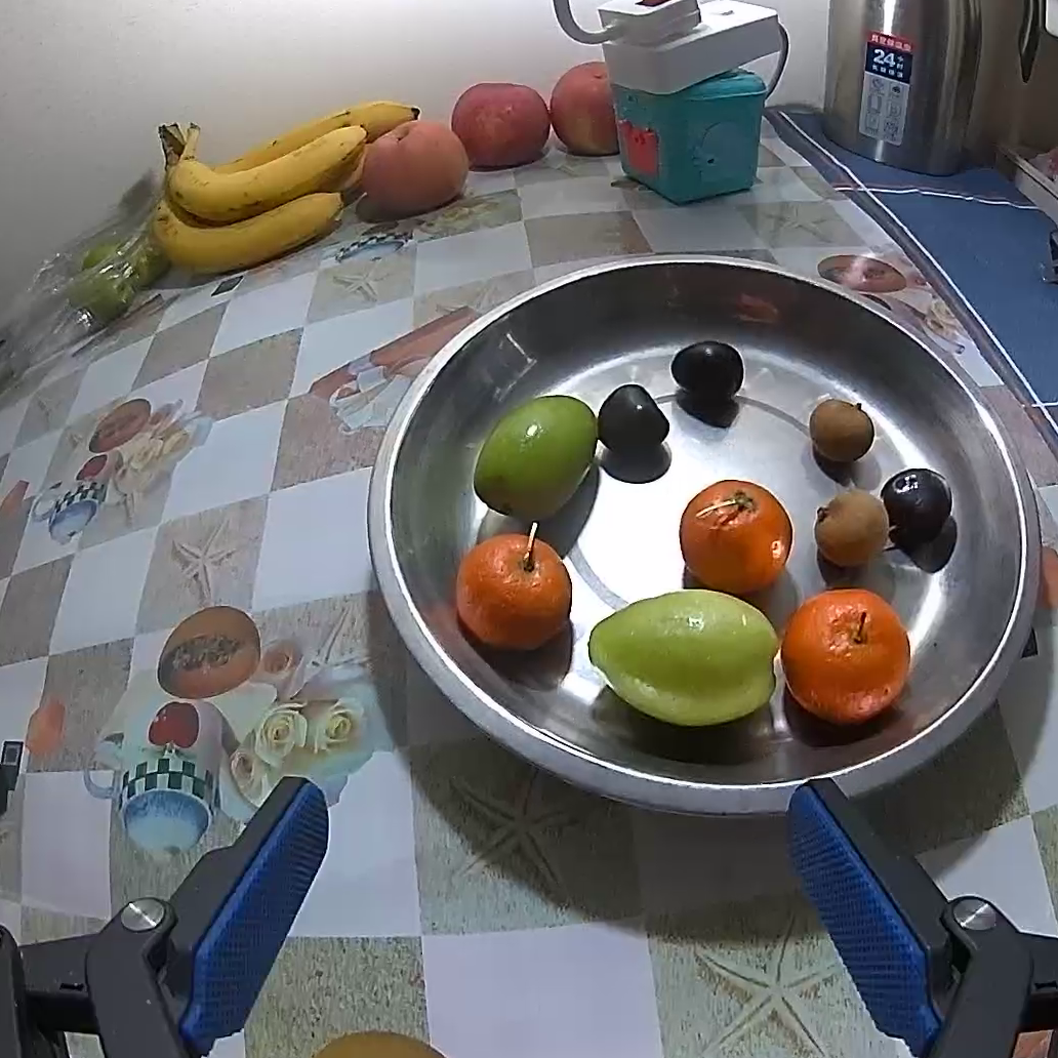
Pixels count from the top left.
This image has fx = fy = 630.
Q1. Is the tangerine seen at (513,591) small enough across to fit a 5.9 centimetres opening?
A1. Yes

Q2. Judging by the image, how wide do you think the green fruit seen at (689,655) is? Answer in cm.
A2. 5.2 centimetres

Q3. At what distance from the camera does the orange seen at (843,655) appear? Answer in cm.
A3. 16.1 centimetres

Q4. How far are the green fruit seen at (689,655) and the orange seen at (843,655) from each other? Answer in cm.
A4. 4.4 centimetres

